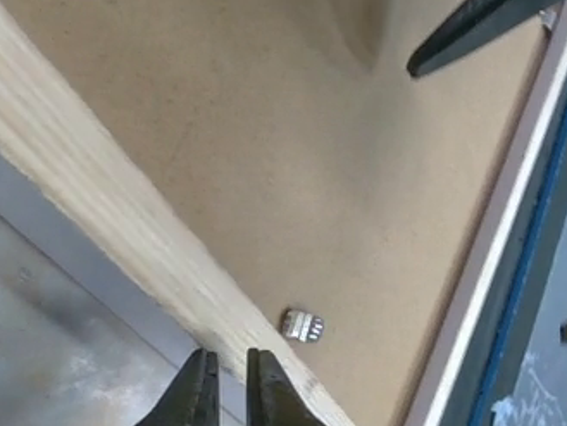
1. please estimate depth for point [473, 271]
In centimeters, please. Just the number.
29.9
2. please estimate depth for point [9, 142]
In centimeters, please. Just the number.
10.0
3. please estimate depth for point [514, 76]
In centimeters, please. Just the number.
31.9
